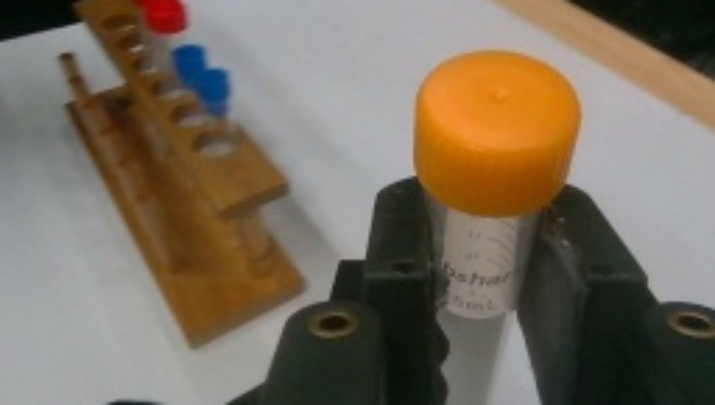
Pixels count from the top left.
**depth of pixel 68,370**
~32.4 centimetres

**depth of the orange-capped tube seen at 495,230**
~7.1 centimetres

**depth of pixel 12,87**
~51.1 centimetres

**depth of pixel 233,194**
~28.7 centimetres

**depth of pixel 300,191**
~41.2 centimetres

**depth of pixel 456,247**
~7.6 centimetres

